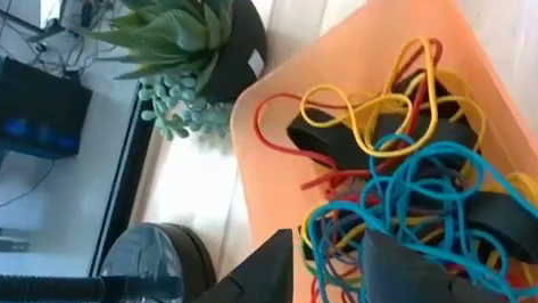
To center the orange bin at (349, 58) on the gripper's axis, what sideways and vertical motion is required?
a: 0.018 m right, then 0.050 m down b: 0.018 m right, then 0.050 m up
b
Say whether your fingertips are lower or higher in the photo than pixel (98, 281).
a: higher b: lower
a
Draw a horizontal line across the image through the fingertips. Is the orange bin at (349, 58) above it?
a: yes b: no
a
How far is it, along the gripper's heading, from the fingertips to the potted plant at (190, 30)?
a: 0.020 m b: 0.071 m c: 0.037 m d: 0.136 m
d
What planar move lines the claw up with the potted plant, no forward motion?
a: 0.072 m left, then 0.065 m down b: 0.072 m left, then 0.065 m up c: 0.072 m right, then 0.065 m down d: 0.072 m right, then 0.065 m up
b
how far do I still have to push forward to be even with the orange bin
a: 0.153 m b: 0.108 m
b
